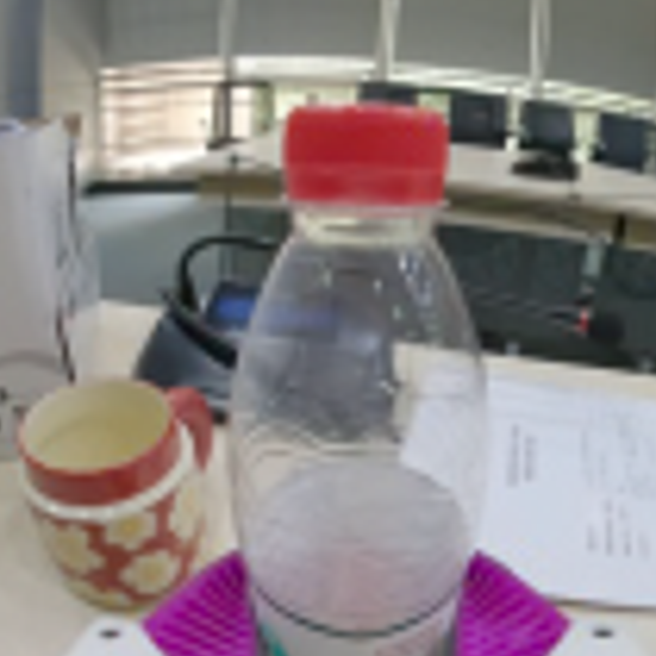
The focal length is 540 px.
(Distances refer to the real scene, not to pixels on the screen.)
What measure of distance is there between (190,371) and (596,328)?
310mm

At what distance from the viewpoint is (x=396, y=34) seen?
4.11 m

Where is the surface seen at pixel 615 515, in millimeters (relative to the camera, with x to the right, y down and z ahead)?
(175, 116, 288)

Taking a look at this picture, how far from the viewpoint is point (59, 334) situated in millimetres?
314

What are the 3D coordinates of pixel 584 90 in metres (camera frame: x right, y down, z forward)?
(2.248, -2.132, 4.144)

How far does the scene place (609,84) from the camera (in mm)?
4087

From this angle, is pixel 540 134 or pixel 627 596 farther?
pixel 540 134

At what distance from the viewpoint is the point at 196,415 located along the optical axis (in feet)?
1.09

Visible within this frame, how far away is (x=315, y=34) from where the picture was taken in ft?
13.57

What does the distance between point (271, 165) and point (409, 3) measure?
3.49m

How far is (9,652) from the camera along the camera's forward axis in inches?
7.82

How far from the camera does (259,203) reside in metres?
1.51

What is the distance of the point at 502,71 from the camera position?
13.649ft

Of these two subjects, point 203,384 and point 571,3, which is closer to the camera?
point 203,384

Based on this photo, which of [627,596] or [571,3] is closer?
[627,596]

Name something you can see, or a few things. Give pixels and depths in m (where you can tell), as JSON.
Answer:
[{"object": "patterned mug", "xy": [115, 477], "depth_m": 0.210}, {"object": "clear plastic bottle", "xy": [359, 421]}]

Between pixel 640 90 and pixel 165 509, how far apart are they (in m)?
5.33

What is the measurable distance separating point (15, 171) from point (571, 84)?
4.96 m
